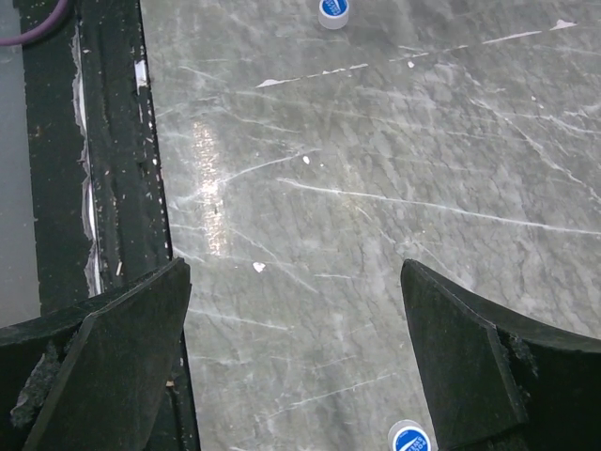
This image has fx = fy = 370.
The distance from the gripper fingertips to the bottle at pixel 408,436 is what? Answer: about 0.21 meters
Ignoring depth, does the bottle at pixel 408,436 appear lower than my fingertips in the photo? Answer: yes
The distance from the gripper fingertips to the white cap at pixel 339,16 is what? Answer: about 0.31 meters
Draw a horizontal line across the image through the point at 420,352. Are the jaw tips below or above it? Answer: above
